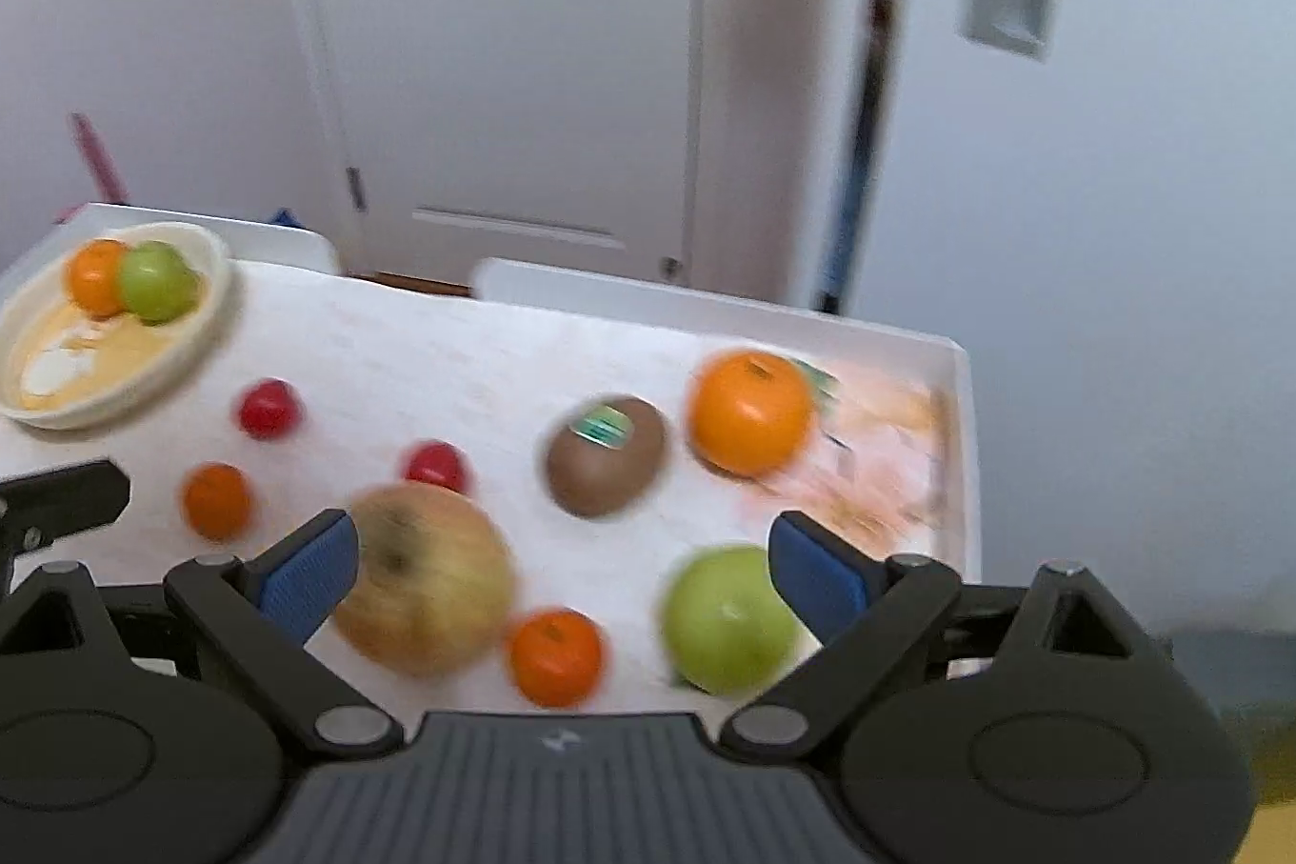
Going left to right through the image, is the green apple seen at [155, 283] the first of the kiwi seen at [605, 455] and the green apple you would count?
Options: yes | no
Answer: yes
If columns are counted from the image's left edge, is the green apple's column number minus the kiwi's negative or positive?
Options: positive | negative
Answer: negative
